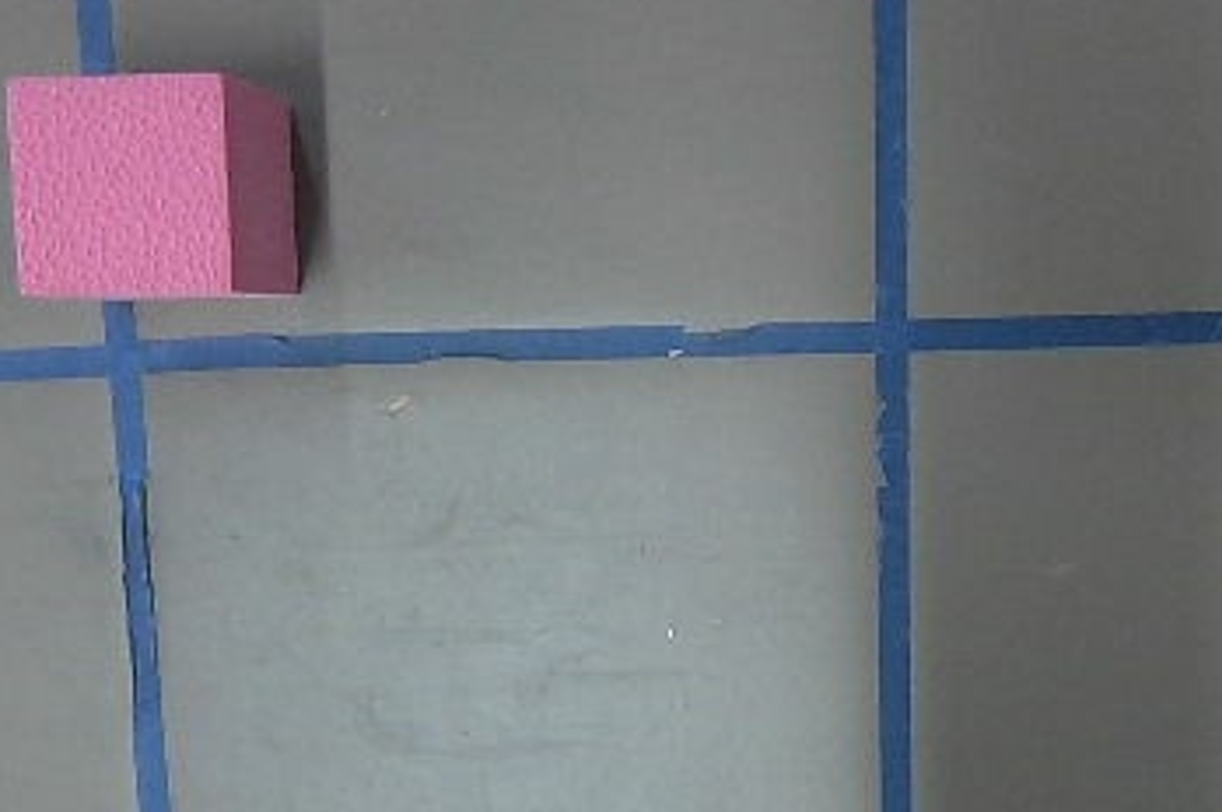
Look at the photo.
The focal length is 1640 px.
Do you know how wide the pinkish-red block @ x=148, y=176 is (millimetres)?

76 millimetres.

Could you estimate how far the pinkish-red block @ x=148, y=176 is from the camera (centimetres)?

44 centimetres.

